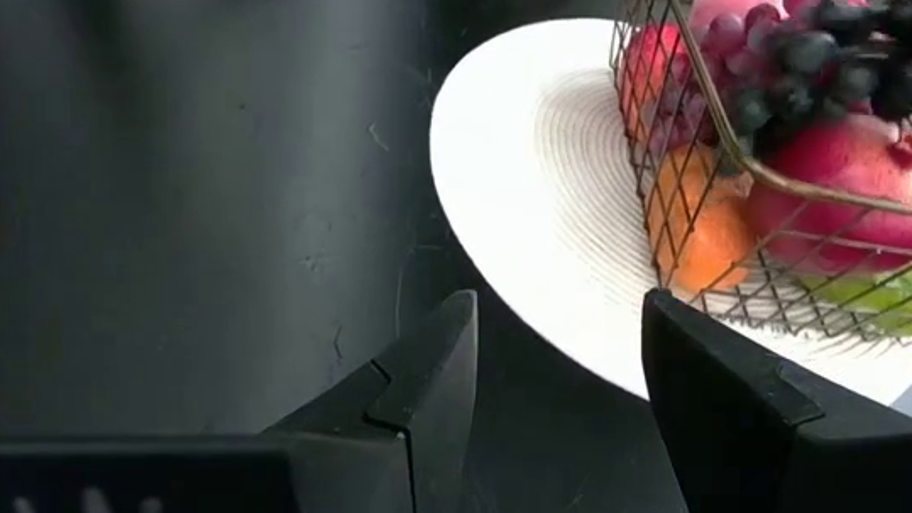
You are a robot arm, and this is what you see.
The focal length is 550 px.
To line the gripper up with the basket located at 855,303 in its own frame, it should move 17.6 cm right and 9.1 cm down.
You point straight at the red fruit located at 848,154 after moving 12.9 cm right and 0.3 cm up.
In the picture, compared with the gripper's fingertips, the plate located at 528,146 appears higher.
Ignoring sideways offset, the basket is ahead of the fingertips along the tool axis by 17.2 cm.
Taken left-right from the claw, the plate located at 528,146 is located 0.5 cm left.
